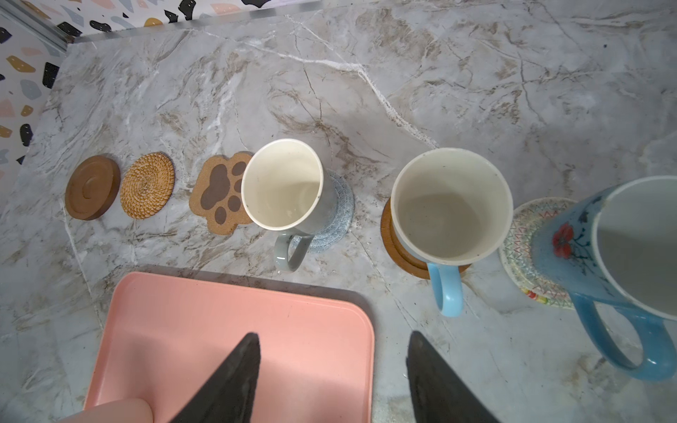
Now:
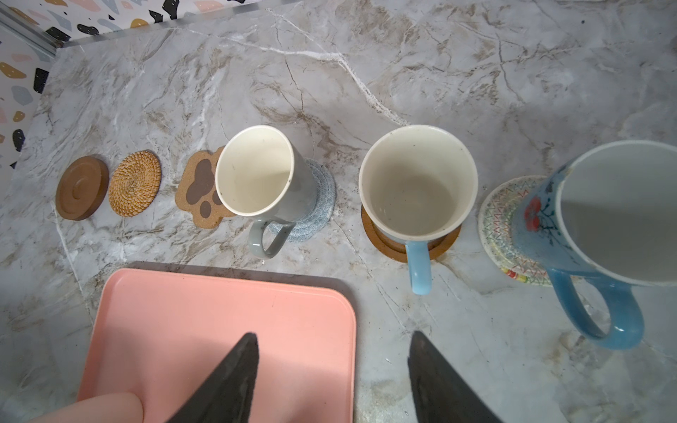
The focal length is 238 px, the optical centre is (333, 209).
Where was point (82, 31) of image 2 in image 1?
[94, 27]
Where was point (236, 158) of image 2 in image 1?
[261, 170]
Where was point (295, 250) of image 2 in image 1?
[311, 261]
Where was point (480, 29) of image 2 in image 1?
[502, 47]
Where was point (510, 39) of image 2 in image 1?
[532, 59]
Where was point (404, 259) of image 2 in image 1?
[424, 276]
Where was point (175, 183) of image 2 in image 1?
[189, 187]
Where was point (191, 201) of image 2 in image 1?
[206, 206]
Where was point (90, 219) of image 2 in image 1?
[100, 219]
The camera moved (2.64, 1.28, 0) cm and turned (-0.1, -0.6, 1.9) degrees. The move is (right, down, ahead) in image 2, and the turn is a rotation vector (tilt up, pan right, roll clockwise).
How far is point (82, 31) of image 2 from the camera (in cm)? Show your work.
Match in image 1: (94, 27)
Lens distortion: small, but non-square pixels can throw off triangulation
Estimated depth ≈ 55.1 cm
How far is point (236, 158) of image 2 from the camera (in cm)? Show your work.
Match in image 1: (261, 170)
Lens distortion: small
With the camera's turn undone = (261, 170) rotated by (0.1, 0.6, -1.9) degrees = (262, 172)
Parallax in x = 262 − 236 = 26 px
Pixels from centre = 262 − 333 = -71 px
Depth = (focal length × move right − pixels from centre × move ahead) ÷ parallax = (238 × 2.64 − (-71) × 0) ÷ 26 = (628.32 − 0) ÷ 26 = 628.32 ÷ 26 = 24.2 cm
